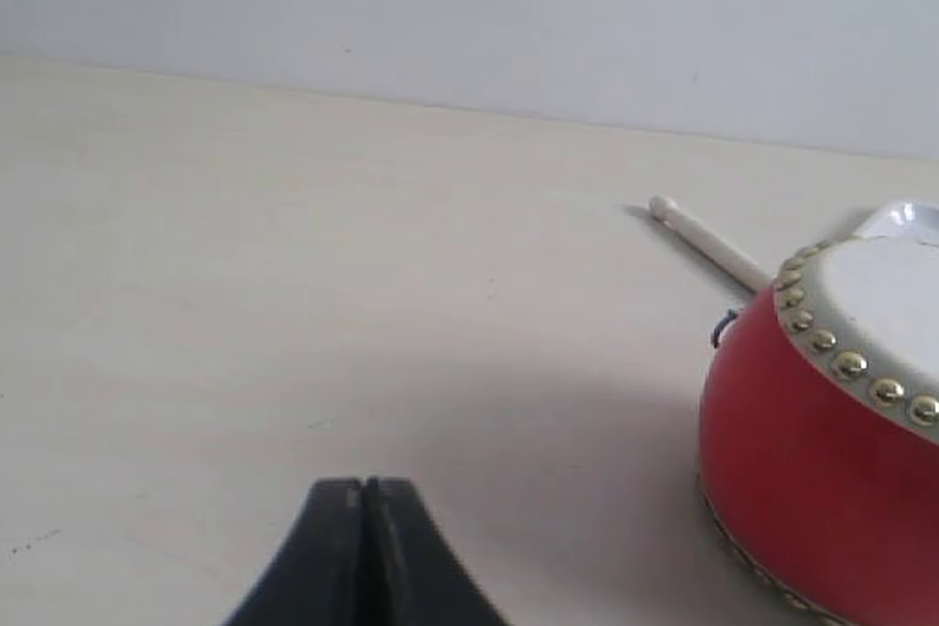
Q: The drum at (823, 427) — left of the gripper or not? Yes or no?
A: No
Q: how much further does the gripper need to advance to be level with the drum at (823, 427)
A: About 0.155m, forward only.
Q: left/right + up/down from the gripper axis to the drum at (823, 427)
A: It's 0.146m right and 0.065m down in the gripper's frame.
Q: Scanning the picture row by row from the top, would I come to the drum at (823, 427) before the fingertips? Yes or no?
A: Yes.
